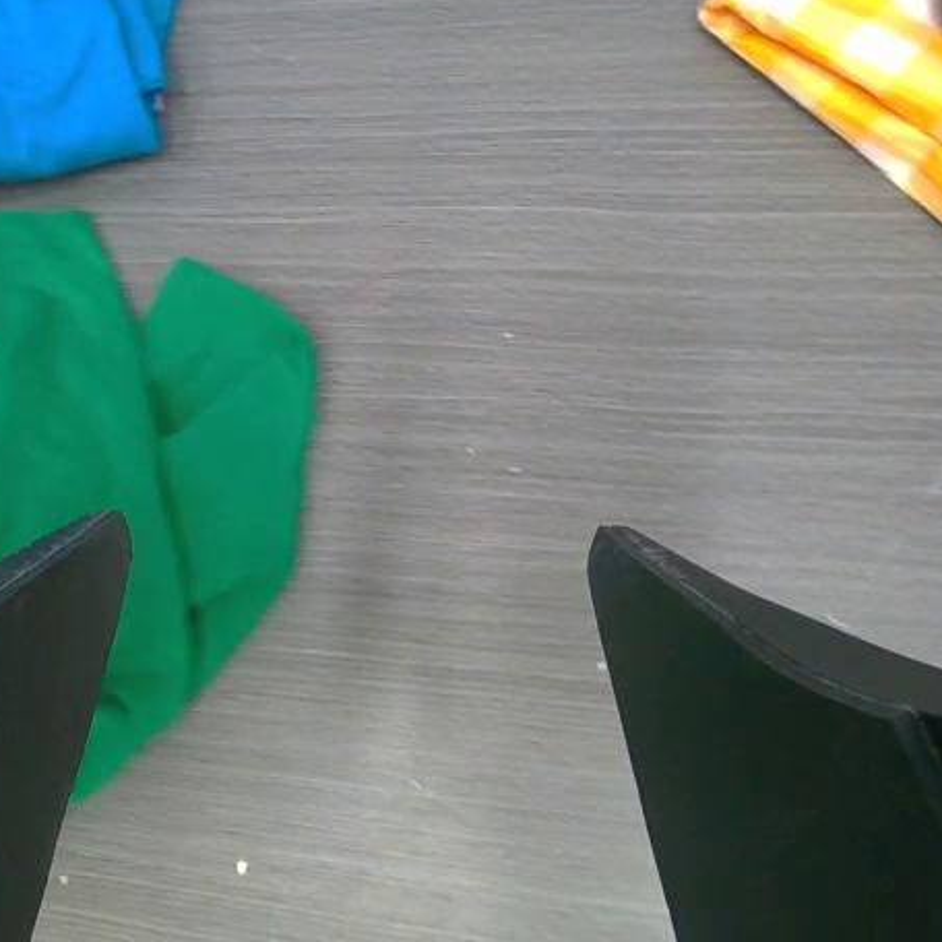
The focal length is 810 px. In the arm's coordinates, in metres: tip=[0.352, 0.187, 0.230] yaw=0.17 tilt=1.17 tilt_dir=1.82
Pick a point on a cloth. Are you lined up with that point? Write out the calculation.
Cloth: pixel (170, 416)
Where the gripper would land if lowered vertically: (446, 627)
Gap right in the image ~ -0.130 m
Gap up in the image ~ 0.099 m
Image right, in the arm's axes = (cos(yaw), sin(yaw)) = (cos(0.17), sin(0.17)) = (0.986, 0.169)
Image up, in the arm's axes = (-sin(yaw), cos(yaw)) = (-0.169, 0.986)
Move = gap right * image right + gap up * image up = -0.130 * (0.986, 0.169) + 0.099 * (-0.169, 0.986) = (-0.145, 0.076) m
Target = tip + move = (0.352, 0.187) + (-0.145, 0.076) = (0.207, 0.263) m
Length of the move = sqrt((-0.145)**2 + 0.076**2) = 0.164 m
Lined up (within 0.02 m)? 0.164 >= 0.02, so no
